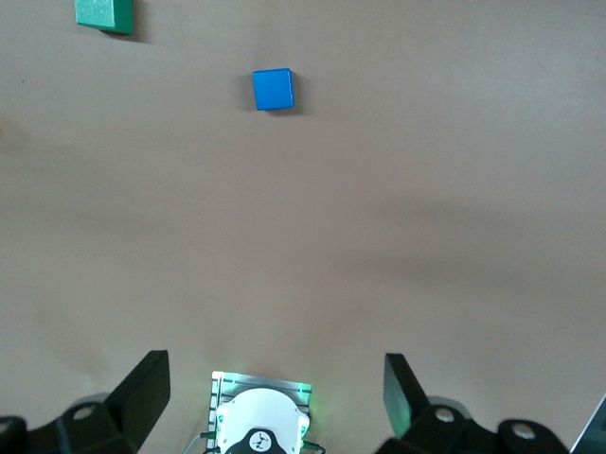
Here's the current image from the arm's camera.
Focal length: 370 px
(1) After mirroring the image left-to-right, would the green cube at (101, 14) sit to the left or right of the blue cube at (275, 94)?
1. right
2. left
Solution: 1
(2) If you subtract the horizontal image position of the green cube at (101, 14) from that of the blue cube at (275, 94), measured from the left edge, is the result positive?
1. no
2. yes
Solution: 2
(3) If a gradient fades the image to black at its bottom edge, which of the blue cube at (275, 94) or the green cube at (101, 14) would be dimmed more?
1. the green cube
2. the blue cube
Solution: 2
